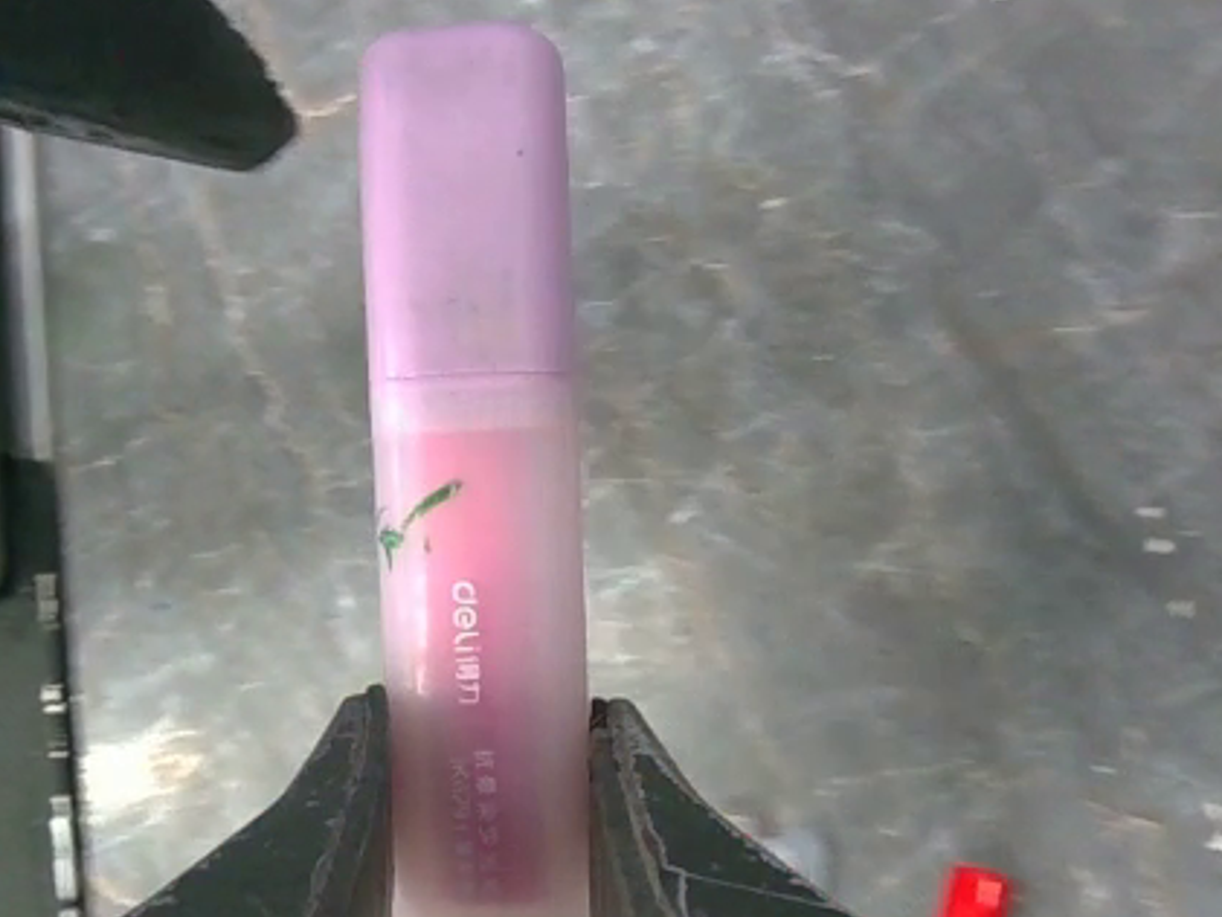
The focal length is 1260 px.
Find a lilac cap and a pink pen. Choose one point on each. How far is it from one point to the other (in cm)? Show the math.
Lilac cap: at (462, 158), depth: about 13.6 cm
Pink pen: at (471, 352), depth: about 13.7 cm
Offset across the image: about 2.1 cm
Depth offset = 13.7 - 13.6 = 0.1 cm
Distance = sqrt(offset across the image^2 + depth offset^2) = sqrt(2.1^2 + 0.1^2) = 2.1 cm
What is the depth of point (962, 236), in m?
0.288
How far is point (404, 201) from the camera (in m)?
0.136
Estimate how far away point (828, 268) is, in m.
0.300
